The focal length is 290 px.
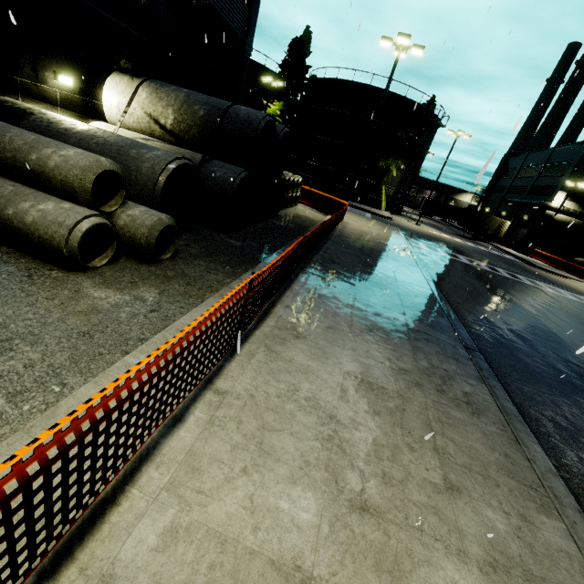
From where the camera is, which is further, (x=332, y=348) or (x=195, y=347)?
(x=332, y=348)

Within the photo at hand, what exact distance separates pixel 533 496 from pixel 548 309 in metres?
14.0

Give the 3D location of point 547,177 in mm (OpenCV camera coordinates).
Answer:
(37035, -16570, 42250)

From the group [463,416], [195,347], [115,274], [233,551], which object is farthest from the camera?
[115,274]

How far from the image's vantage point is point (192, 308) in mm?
4895

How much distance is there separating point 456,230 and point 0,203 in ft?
190

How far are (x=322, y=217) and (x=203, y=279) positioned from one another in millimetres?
13651

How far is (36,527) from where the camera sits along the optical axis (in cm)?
186

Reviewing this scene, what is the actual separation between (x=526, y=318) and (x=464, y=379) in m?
8.48

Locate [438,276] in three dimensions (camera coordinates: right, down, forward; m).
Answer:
(6.67, -0.73, 13.30)

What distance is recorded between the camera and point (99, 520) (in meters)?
1.98

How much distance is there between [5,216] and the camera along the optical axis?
4641mm

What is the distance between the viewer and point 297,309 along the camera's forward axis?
5.63 metres

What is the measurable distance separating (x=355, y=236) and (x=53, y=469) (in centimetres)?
1409

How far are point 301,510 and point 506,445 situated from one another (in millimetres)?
3118

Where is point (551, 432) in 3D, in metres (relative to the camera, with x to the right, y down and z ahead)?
(4.34, 2.34, 4.89)

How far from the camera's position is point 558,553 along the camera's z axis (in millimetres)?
2713

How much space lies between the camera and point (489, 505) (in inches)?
116

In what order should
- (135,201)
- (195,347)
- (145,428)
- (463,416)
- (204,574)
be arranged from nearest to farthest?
(204,574) < (145,428) < (195,347) < (463,416) < (135,201)

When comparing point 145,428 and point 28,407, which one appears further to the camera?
point 28,407

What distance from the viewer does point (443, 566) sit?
7.67 feet

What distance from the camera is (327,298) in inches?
257
